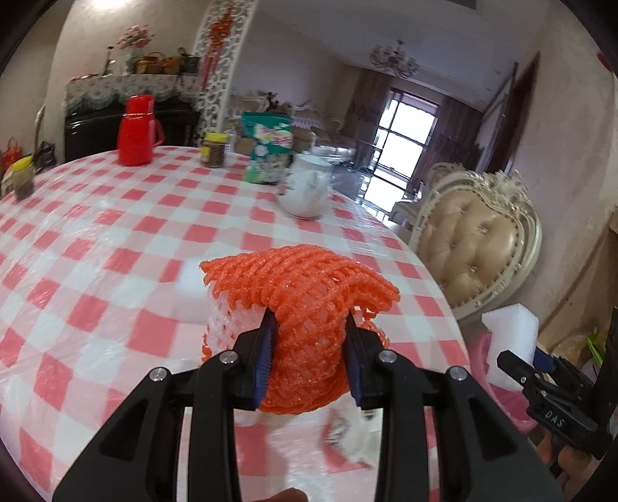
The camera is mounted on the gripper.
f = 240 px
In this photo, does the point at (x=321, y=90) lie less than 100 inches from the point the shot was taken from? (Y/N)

N.

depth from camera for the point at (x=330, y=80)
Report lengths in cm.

420.4 centimetres.

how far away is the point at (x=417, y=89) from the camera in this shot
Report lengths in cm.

387.6 centimetres.

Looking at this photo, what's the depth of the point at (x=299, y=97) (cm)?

389.9 centimetres.

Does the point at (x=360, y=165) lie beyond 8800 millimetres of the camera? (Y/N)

N.

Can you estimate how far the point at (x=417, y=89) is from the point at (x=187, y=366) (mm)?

5798 millimetres.

